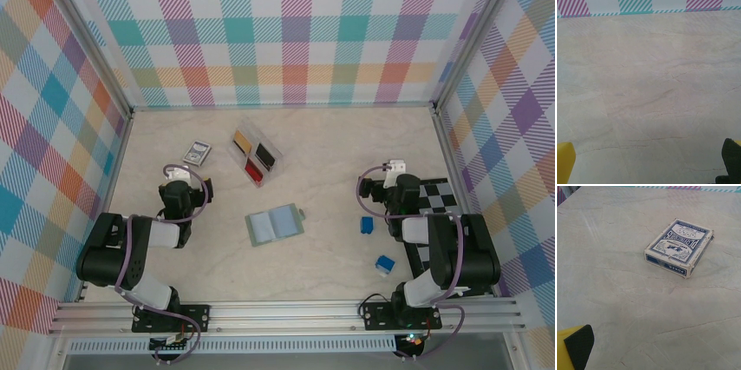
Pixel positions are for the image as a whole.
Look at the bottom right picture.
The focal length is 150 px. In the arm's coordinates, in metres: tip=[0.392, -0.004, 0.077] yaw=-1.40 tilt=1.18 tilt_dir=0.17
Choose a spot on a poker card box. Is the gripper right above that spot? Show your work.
Poker card box: pixel (680, 247)
Going straight down, the gripper lands at: (667, 359)
Offset right in the image ≈ 0.018 m
Offset up in the image ≈ 0.129 m
Image right, in the arm's axes = (cos(yaw), sin(yaw)) = (cos(-1.40), sin(-1.40)) = (0.170, -0.985)
Image up, in the arm's axes = (-sin(yaw), cos(yaw)) = (0.985, 0.170)
Move = offset right × image right + offset up × image up = 0.018 × (0.170, -0.985) + 0.129 × (0.985, 0.170) = (0.130, 0.004) m
Target = tip + move = (0.392, -0.004) + (0.130, 0.004) = (0.522, 0.000) m
Length of the move = √(0.130² + 0.004²) = 0.130 m
Lined up (within 0.02 m)? 0.130 ≥ 0.02, so no
